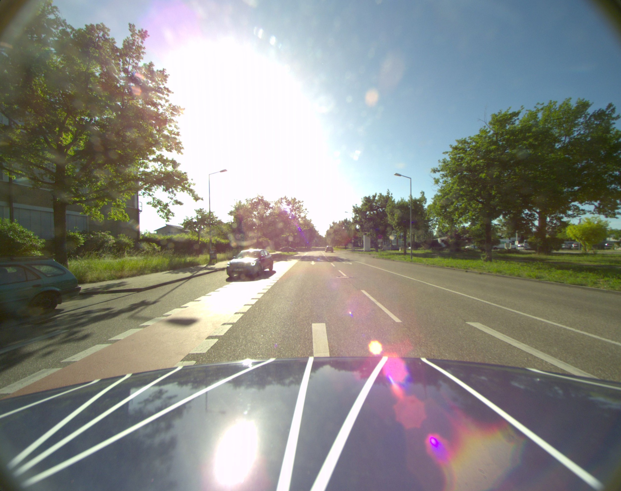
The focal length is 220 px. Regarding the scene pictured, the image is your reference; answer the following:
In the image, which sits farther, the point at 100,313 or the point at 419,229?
the point at 419,229

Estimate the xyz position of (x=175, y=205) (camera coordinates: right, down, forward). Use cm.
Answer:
(-859, -268, 1379)

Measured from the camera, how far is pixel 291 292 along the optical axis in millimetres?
7842

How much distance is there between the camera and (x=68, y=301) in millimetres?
6108

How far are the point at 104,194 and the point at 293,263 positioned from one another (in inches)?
547

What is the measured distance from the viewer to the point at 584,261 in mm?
15304

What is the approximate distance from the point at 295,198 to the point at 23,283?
3741cm

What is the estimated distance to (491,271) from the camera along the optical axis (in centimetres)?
1245

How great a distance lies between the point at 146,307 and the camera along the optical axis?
6.60 m

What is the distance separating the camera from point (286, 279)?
35.5 ft

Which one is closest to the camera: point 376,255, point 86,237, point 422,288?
point 422,288

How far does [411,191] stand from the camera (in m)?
21.5

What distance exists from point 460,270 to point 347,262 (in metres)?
8.99

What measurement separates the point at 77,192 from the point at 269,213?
1419 inches

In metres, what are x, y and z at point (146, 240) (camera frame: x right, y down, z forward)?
(-18.98, -0.86, 25.04)

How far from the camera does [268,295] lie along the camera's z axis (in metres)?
7.59

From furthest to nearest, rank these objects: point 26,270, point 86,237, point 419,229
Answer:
point 419,229 > point 86,237 > point 26,270

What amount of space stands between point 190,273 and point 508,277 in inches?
700

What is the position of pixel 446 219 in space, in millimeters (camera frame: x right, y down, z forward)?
(10244, -2174, 16621)

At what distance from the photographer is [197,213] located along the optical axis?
22.8 meters

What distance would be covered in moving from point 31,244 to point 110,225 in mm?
12914

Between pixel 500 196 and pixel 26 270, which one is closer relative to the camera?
pixel 26 270

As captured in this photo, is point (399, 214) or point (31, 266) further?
point (399, 214)
